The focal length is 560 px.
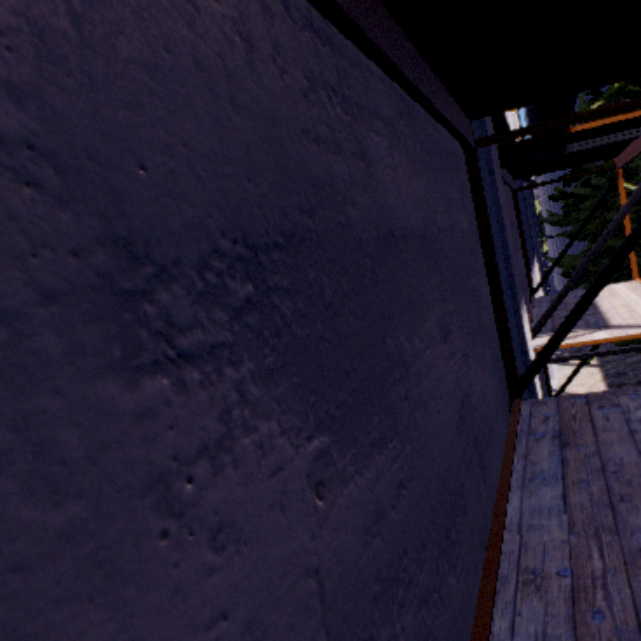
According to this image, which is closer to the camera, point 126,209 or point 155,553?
point 155,553

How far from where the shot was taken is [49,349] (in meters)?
0.67

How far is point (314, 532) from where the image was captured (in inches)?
44.8

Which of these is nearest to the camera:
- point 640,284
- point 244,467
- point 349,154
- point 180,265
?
point 180,265

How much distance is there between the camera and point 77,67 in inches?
30.3

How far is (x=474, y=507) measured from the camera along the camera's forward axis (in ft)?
8.43

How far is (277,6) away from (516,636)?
2017 mm

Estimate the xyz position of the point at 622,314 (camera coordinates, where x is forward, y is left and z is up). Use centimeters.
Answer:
(648, -379, 8)

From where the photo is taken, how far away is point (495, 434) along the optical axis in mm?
3531

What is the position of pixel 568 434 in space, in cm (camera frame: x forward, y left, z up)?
(329, -155, -71)

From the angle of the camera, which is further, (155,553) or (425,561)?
(425,561)

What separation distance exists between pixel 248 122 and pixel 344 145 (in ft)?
1.91

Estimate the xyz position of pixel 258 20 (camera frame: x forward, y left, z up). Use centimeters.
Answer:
(128, 13, 68)

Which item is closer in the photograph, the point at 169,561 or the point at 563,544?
the point at 169,561

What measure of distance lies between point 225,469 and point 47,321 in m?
0.37

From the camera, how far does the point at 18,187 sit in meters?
0.66

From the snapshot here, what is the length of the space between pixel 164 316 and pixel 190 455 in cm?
20

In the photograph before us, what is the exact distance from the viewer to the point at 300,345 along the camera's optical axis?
1212 millimetres

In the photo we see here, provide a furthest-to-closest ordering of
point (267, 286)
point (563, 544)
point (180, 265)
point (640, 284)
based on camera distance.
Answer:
point (640, 284) > point (563, 544) > point (267, 286) > point (180, 265)

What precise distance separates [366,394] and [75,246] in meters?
0.95

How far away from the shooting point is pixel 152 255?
2.76ft

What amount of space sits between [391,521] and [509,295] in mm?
3321

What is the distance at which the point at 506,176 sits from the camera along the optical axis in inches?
285
